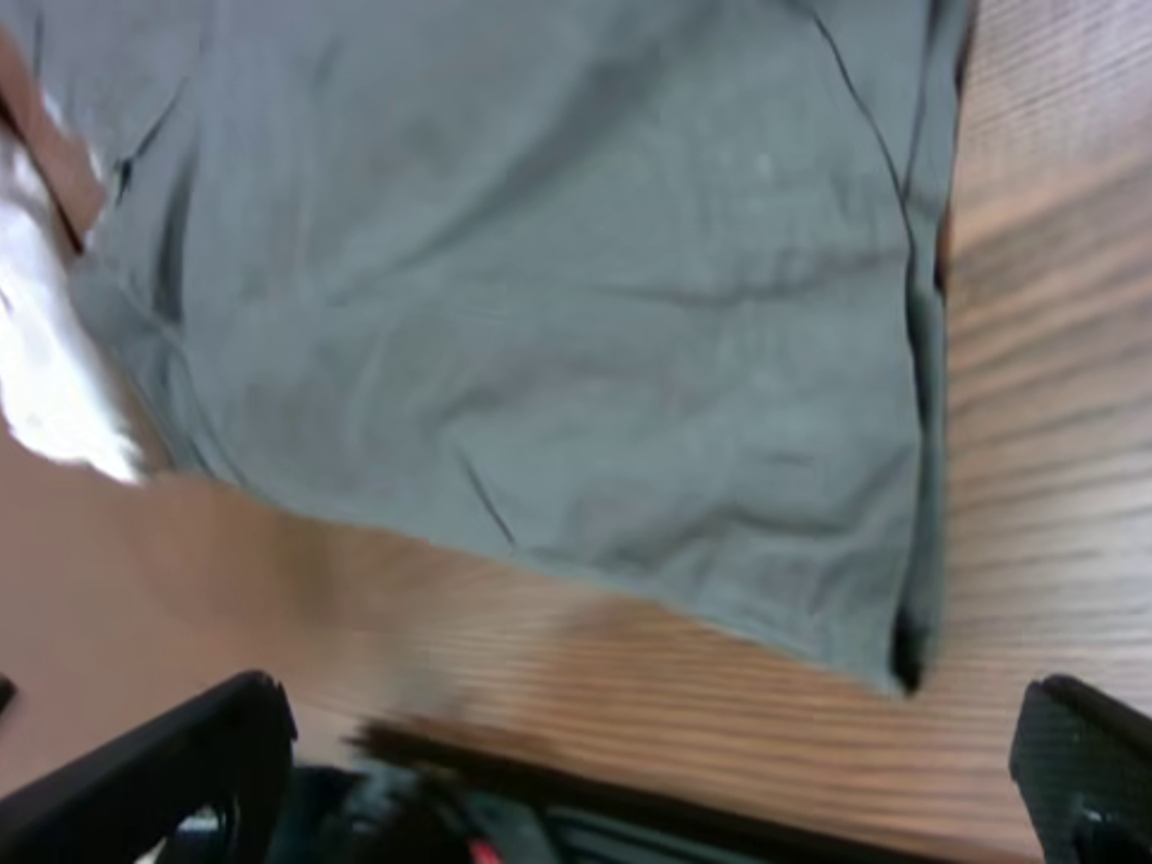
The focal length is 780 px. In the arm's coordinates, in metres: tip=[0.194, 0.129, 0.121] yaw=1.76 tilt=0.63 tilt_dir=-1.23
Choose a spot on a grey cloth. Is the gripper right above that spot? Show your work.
Grey cloth: pixel (502, 308)
Going straight down, the gripper lands at: (980, 352)
Error right in the image ≈ -0.169 m
Error up in the image ≈ -0.027 m, ignoring height (the point only appears above the landing spot because of the viewpoint)
Image right, in the arm's axes = (cos(yaw), sin(yaw)) = (cos(1.76), sin(1.76)) = (-0.188, 0.982)
Image up, in the arm's axes = (-sin(yaw), cos(yaw)) = (-0.982, -0.188)
Move = error right × image right + error up × image up = -0.169 × (-0.188, 0.982) + (-0.027) × (-0.982, -0.188) = (0.058, -0.161) m
Goal = tip + move = (0.194, 0.129) + (0.058, -0.161) = (0.252, -0.032) m
Distance to move = √(0.058² + (-0.161)²) = 0.171 m
Lined up (within 0.02 m)? 0.171 ≥ 0.02, so no
